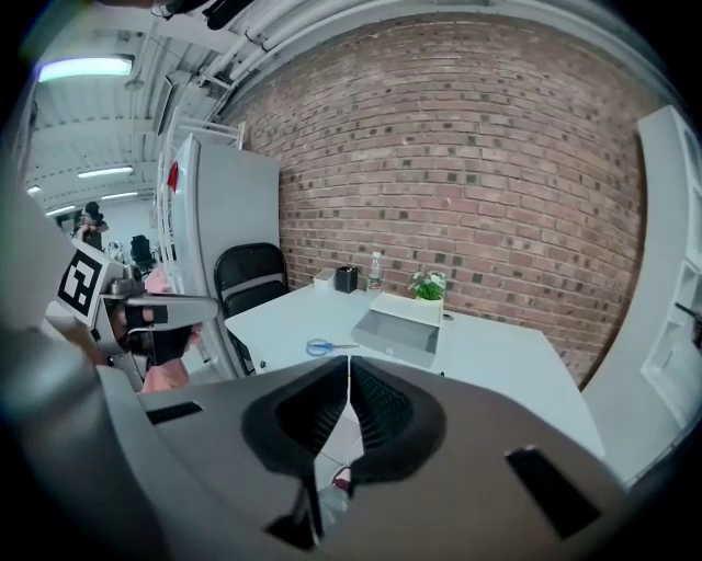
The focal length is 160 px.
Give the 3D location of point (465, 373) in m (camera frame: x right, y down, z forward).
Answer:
(0.302, 0.260, 0.354)

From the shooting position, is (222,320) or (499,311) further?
(222,320)

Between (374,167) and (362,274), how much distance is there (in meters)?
0.541

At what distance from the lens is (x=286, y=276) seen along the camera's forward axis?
1.059 m

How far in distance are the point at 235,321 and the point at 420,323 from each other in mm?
657

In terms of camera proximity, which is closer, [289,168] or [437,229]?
[437,229]

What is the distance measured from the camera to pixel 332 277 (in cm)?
88.3

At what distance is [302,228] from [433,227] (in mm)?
755

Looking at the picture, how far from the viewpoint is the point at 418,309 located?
55.0 cm

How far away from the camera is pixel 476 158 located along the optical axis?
492 mm

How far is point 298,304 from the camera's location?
2.328ft

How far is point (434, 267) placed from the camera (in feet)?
2.282

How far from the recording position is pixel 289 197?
1.001m

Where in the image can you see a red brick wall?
[495,163]

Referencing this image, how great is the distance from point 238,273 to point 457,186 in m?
1.088

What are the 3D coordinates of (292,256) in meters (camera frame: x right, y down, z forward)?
(-0.411, -0.128, 1.107)

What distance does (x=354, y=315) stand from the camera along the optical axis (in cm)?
64.7
